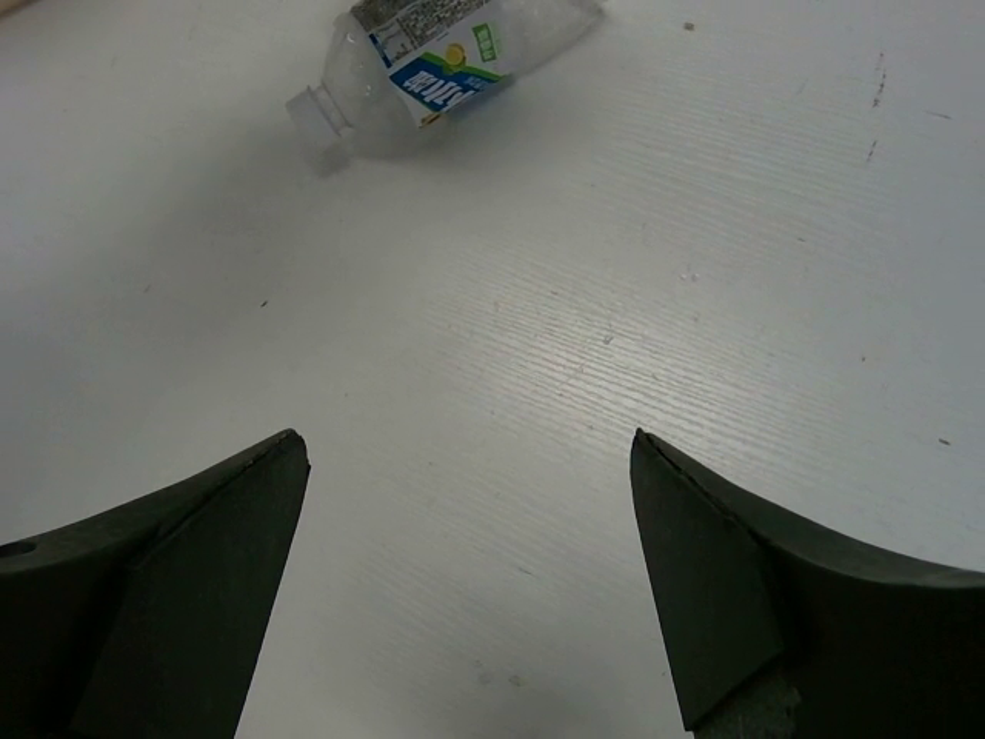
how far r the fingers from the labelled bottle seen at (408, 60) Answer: 25.4 cm.
